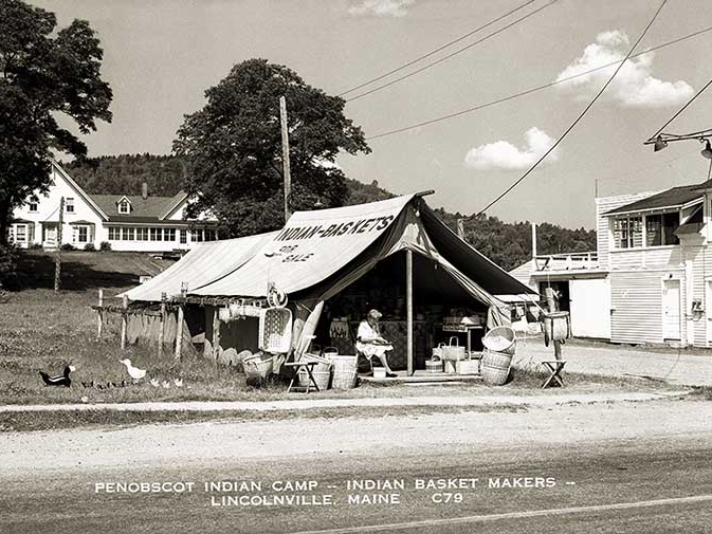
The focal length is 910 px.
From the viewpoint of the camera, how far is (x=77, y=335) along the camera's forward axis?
26.6 meters

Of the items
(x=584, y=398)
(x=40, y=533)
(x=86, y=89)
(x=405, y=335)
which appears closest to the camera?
(x=40, y=533)

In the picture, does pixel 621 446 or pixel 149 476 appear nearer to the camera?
pixel 149 476

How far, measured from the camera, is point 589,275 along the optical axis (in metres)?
35.1

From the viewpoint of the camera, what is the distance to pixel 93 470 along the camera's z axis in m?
8.75

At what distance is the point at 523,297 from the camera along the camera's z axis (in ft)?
60.4

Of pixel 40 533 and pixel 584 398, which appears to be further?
pixel 584 398

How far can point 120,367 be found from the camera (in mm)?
17882

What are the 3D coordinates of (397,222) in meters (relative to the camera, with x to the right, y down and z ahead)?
(0.78, -0.84, 17.30)

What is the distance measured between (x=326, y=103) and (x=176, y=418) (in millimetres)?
41570

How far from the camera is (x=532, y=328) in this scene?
1831 centimetres

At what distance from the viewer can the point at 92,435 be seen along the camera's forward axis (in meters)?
10.9

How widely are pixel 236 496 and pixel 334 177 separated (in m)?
45.7

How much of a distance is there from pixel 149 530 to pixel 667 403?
1059 cm

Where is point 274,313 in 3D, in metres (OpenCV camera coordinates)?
(-1.39, 0.80, 15.61)

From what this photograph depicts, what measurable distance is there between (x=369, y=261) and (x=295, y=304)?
5.52 feet

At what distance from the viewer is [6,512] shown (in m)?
7.09

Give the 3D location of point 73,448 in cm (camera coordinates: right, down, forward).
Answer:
(-308, 198, 993)

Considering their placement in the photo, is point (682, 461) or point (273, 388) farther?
point (273, 388)

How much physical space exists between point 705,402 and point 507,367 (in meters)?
3.52

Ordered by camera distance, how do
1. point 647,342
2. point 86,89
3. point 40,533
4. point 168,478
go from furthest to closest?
1. point 86,89
2. point 647,342
3. point 168,478
4. point 40,533

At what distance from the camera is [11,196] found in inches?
1759

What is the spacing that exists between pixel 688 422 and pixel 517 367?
6.97 metres
